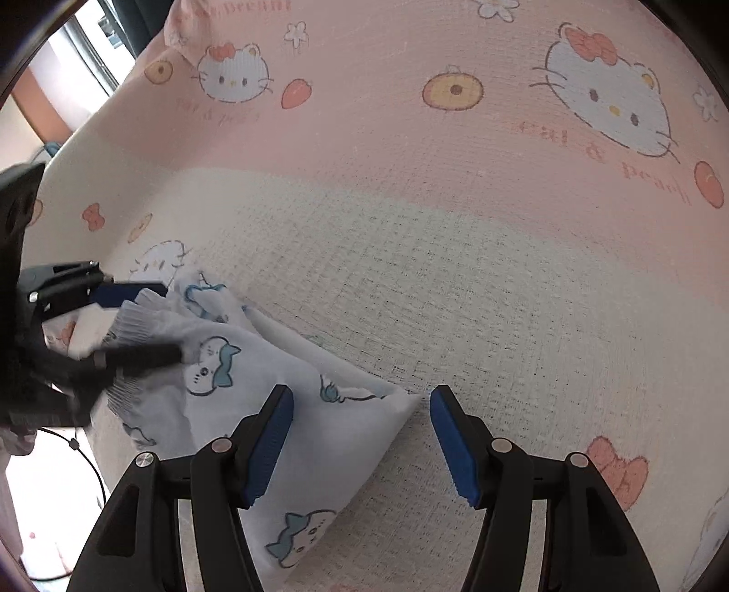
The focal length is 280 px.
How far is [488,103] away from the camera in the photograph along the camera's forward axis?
19.5 centimetres

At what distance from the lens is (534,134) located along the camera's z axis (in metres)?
0.184

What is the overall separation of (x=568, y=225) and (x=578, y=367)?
105 millimetres

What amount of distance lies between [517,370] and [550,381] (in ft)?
0.070

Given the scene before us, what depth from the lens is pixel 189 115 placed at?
0.353 metres

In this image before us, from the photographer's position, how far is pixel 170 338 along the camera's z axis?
0.128 m

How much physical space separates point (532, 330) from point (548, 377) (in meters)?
0.028

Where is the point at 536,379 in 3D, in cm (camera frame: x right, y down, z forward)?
(9.3, 3.5, 12.7)

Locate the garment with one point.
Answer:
(255, 391)

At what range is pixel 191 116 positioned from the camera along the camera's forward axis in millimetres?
356

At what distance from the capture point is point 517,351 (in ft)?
0.445

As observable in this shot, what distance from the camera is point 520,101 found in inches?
7.05

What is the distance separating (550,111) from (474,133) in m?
0.090

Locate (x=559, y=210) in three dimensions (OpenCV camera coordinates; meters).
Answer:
(0.147, -0.078, 0.161)

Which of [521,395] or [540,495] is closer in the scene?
[540,495]

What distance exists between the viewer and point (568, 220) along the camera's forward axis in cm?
15.7
